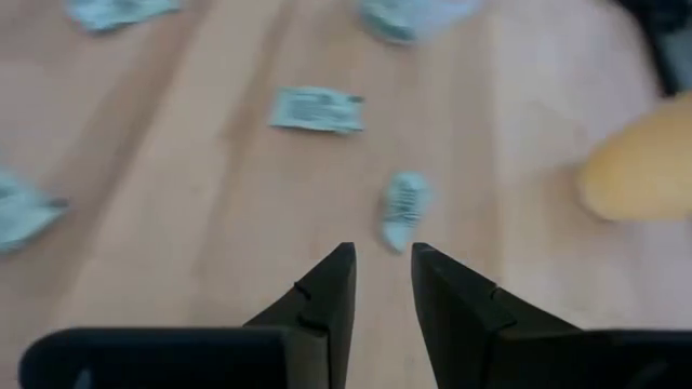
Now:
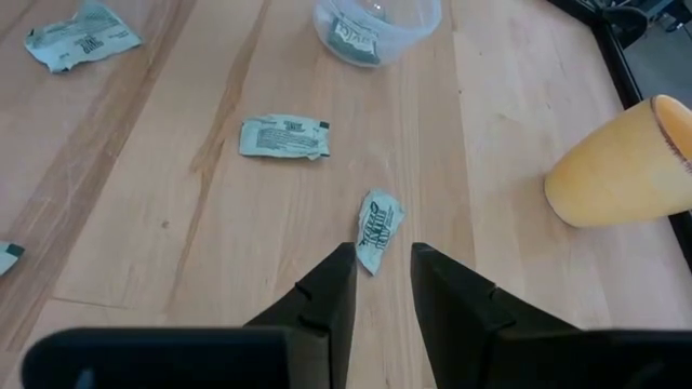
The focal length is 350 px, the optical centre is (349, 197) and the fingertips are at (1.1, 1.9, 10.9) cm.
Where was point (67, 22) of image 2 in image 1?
out of view
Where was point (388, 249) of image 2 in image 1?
[416, 228]
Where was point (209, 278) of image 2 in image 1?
[238, 246]
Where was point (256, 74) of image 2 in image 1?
[290, 44]
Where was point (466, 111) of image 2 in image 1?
[499, 94]
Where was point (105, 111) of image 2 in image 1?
[142, 72]
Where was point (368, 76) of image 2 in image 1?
[401, 52]
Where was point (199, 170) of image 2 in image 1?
[229, 136]
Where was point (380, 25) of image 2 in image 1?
[414, 1]
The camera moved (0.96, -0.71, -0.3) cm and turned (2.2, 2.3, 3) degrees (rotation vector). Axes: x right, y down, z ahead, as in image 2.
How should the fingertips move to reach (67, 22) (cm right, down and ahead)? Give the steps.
In image 1: out of view, so can't triangulate
Depth by eye ≈ 19.7 cm
Right of the camera ≈ -16.1 cm
Down from the camera ≈ -10.0 cm
Offset = (right, down, depth) - fingertips = (-16.1, -10.0, 19.7) - (1.1, 1.9, 10.9) = (-17.2, -11.9, 8.8) cm
Would closing now pinch that exact spot? no
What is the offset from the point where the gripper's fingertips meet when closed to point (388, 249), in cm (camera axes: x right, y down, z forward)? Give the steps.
In image 1: (416, 228)
Lens distortion: small
Without the rotation = (416, 228) rotated by (-2.2, -2.3, -3) degrees = (404, 238)
Shift in x = 404 - 388 = 16 px
Pixels from centre = 404 - 349 = 55 px
Depth = (focal length * move right - pixels from centre * move ahead) / shift = (350 * 0.96 - 55 * (-0.3)) / 16 = (336 - (-16.5)) / 16 = 352.5 / 16 = 22.0 cm
Right of the camera = (x - centre x) * depth / focal length = (388 - 349) * 22.0 / 350 = 2.5 cm
Down from the camera = (y - centre y) * depth / focal length = (249 - 197) * 22.0 / 350 = 3.3 cm
Offset = (right, down, depth) - fingertips = (2.5, 3.3, 22.0) - (1.1, 1.9, 10.9) = (1.4, 1.4, 11.1) cm
Would closing now pinch that exact spot? no
